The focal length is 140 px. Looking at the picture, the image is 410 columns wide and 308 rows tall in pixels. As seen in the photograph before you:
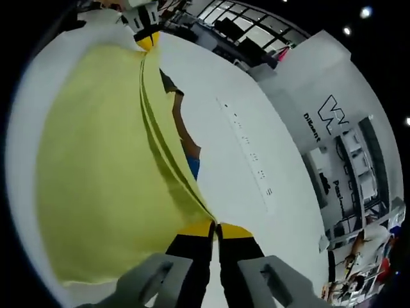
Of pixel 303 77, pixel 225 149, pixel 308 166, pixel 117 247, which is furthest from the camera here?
pixel 303 77

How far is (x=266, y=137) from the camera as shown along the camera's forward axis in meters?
0.400

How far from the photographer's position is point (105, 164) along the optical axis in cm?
9.9

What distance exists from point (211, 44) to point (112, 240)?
227.2 cm

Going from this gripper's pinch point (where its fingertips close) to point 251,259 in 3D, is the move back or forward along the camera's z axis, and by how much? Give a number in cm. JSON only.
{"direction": "back", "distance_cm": 7.2}

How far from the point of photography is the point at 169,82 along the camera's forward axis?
21.4cm

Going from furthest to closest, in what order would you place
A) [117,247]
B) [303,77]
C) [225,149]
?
[303,77]
[225,149]
[117,247]

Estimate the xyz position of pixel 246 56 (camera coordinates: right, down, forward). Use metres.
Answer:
(0.678, -2.108, 2.054)

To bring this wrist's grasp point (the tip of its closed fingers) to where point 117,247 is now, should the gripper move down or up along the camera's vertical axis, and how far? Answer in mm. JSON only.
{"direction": "down", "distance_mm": 21}

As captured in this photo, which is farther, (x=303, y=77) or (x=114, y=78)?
(x=303, y=77)

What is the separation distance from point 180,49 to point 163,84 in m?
0.300

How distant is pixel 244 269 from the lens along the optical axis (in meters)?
0.049

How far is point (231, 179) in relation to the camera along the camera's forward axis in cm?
21.2

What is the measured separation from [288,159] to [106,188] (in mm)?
536

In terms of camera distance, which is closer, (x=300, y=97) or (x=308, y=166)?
(x=308, y=166)

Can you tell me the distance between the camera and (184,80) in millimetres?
257

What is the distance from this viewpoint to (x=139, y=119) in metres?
0.142

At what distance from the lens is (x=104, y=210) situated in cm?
8.3

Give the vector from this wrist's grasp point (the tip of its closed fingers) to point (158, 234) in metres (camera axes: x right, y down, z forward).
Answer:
(-0.063, 0.015, -0.020)

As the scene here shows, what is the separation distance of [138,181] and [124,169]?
18 mm

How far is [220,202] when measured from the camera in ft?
0.582

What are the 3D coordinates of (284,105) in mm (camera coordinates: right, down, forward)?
(542, -421, 861)

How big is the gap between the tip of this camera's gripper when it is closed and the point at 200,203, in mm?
32

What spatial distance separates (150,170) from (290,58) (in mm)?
2752

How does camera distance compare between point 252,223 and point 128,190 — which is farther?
point 252,223

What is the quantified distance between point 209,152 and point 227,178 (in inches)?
1.95

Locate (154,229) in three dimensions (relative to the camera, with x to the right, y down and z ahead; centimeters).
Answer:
(-5.6, 6.5, 10.7)
